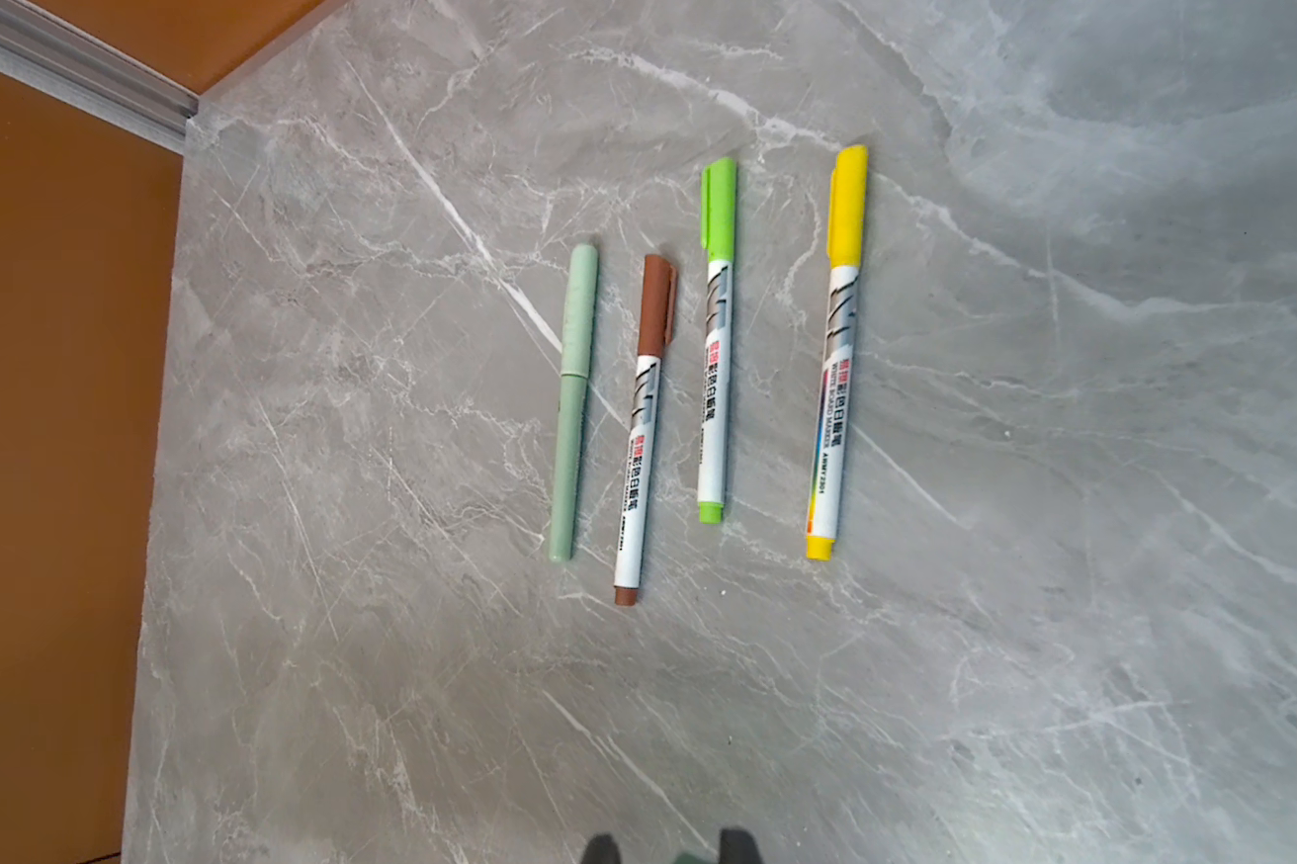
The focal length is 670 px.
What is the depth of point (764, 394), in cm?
26.6
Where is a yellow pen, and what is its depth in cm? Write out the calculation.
Pixel: (849, 170)
Opposite edges: (823, 560), (851, 148)
Size in pixels = sqrt((851 - 823)^2 + (560 - 148)^2) = 413 px
Real size ≈ 14.1 cm
Depth = focal length * real size / size in pixels = 670 * 14.1 / 413 = 22.9 cm
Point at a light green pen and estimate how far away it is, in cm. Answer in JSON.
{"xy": [579, 302], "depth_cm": 31.0}
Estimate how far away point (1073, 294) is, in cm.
21.2
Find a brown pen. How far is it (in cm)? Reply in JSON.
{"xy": [658, 273], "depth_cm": 28.8}
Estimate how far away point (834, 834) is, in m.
0.234
